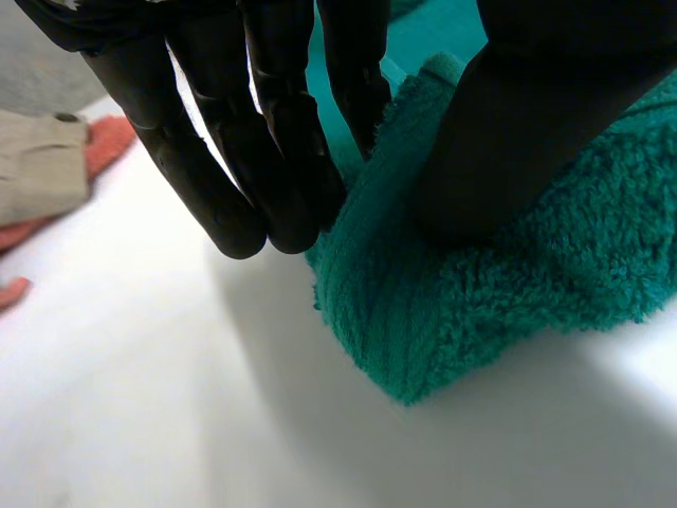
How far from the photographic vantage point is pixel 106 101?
1.823 ft

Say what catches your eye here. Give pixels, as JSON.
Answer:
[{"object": "towel", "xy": [508, 286]}]
